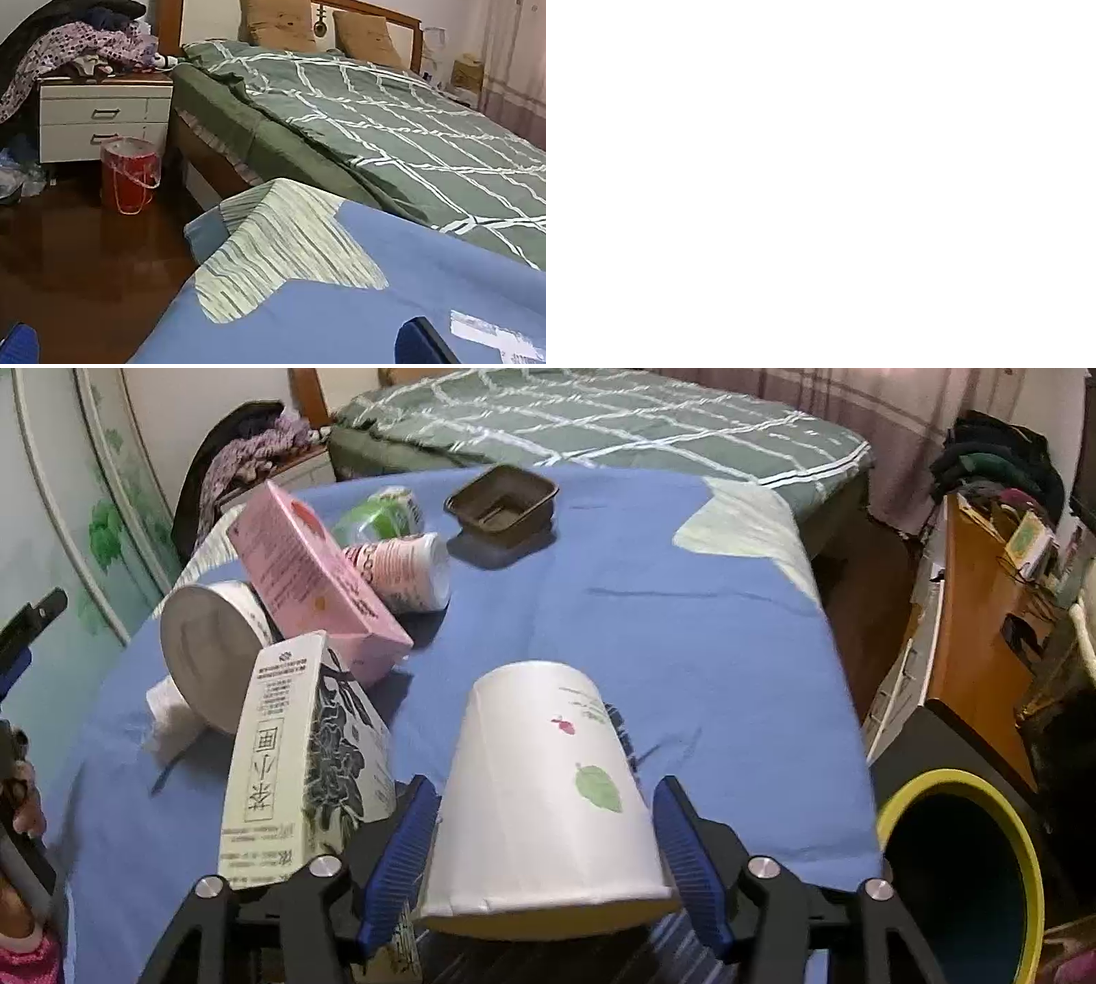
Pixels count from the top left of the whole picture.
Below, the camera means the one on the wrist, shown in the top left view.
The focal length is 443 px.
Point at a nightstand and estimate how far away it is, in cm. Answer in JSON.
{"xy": [101, 119], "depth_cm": 180.1}
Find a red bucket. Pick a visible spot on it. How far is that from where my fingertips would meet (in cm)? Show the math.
Where the fingertips would meet: pixel (209, 320), depth: about 13.1 cm
Red bucket: pixel (129, 177), depth: about 173.7 cm
Forward = object depth - fingertip depth = 173.7 - 13.1 = 160.6 cm
Right of the fingertips: about -32.2 cm
Down from the fingertips: about -14.2 cm
Total distance = sqrt(forward^2 + right^2 + down^2) = sqrt(160.6^2 + (-32.2)^2 + (-14.2)^2) = 164.4 cm
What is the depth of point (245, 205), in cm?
41.1
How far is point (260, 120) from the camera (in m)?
1.45
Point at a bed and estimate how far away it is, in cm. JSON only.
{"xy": [430, 147], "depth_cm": 140.9}
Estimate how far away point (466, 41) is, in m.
2.98
